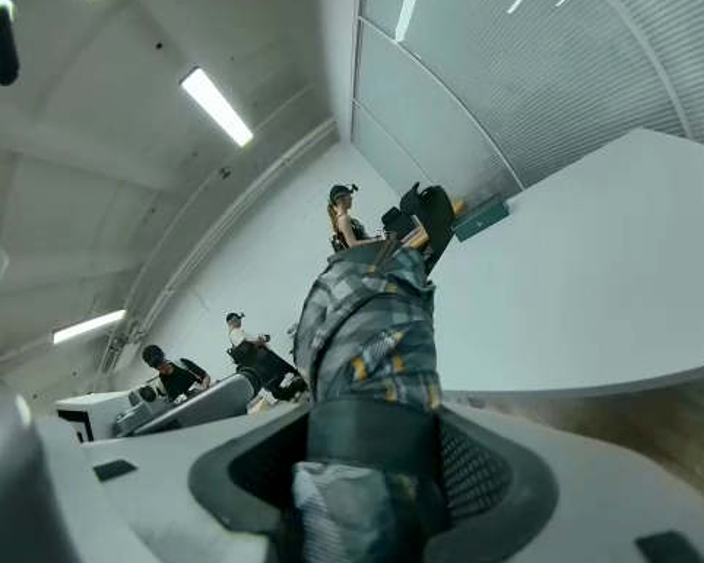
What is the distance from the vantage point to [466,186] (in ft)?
5.774

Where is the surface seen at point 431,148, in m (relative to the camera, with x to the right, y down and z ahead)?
(0.700, -1.222, 1.774)

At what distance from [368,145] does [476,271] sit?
2802mm

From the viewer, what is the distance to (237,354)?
235.2 centimetres

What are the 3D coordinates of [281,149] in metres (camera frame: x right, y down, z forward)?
(-1.166, -2.106, 3.250)

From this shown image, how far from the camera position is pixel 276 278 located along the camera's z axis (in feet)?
11.312

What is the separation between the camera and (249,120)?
108.10 inches

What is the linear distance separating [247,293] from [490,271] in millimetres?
3588

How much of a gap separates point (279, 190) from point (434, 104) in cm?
263.6

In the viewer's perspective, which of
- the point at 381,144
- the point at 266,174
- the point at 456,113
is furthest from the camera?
the point at 266,174

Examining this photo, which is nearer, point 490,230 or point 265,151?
point 490,230

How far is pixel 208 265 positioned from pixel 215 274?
19.9cm

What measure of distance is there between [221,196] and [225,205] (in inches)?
7.53

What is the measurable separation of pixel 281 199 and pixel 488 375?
3.610 meters

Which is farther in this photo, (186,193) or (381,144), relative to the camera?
(186,193)

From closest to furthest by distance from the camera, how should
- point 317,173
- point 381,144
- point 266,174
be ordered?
point 381,144 < point 266,174 < point 317,173

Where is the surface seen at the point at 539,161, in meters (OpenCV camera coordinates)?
(1.085, -0.728, 0.955)

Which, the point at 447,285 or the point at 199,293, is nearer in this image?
the point at 447,285

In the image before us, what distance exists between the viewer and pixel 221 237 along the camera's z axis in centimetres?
337.1

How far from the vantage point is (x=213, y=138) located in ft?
8.538

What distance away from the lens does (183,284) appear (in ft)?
11.268

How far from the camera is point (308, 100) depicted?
2750 mm

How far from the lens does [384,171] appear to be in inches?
117.58
